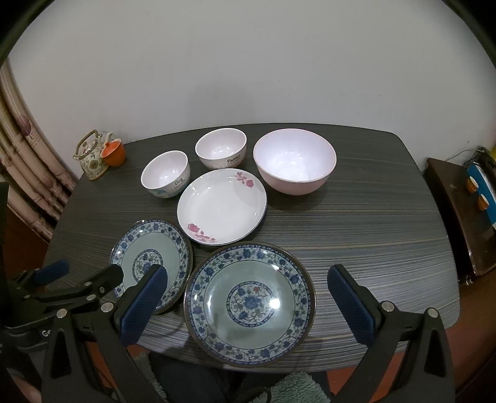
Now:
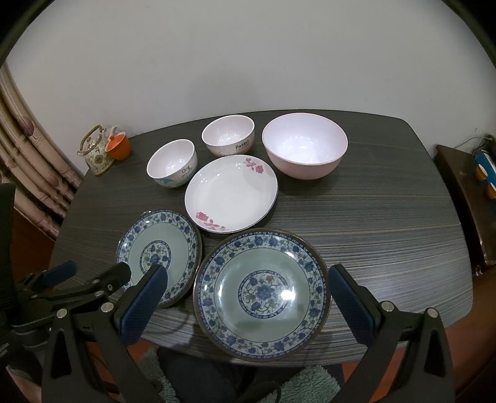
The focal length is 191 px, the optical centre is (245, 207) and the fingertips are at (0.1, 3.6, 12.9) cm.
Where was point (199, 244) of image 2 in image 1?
[190, 255]
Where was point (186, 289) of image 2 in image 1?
[177, 297]
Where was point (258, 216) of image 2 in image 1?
[247, 230]
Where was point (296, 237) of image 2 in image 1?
[283, 251]
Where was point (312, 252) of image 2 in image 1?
[298, 265]
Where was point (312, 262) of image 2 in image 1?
[298, 275]
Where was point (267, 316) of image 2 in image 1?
[254, 324]
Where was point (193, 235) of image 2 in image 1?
[184, 246]
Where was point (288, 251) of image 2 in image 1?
[274, 264]
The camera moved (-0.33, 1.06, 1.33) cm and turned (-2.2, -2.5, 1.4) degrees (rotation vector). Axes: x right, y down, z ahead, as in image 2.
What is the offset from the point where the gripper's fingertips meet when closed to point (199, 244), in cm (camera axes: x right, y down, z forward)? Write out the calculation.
In image 1: (190, 255)
Lens distortion: small
Without the rotation = (190, 255) rotated by (2.2, 2.5, -1.4) degrees = (200, 248)
Parallax in y = 248 - 244 = 4 px, too small to triangulate
Depth by eye: about 29.6 cm
Right of the camera: about -7.4 cm
Down from the camera: about 5.9 cm
From the fingertips = (right, down, depth) - fingertips = (-7.4, 5.9, 29.6) - (0.1, 3.6, 12.9) = (-7.5, 2.3, 16.7) cm
Is that point where the fingertips would close? no
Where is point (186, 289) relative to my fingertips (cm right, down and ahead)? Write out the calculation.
In image 1: (177, 297)
Lens distortion: too large to triangulate
Depth by eye: about 26.4 cm
Right of the camera: about -9.1 cm
Down from the camera: about 12.6 cm
From the fingertips = (right, down, depth) - fingertips = (-9.1, 12.6, 26.4) - (0.1, 3.6, 12.9) = (-9.2, 9.0, 13.5) cm
Is that point where the fingertips would close? no
